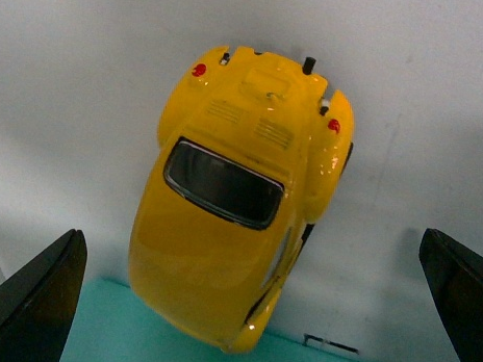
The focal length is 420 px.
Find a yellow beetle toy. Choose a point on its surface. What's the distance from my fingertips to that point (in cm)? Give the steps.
Where the fingertips would meet: pixel (245, 232), depth ≈ 10.2 cm
Yellow beetle toy: pixel (243, 196), depth ≈ 8.0 cm
Forward = object depth − fingertip depth = 8.0 − 10.2 = -2.2 cm
Right of the fingertips ≈ -0.2 cm
Down from the fingertips ≈ -1.2 cm
Distance = √(forward² + right² + down²) = √((-2.2)² + (-0.2)² + (-1.2)²) = 2.5 cm
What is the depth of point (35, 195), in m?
0.175
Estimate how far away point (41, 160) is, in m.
0.161
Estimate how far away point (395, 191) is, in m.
0.107
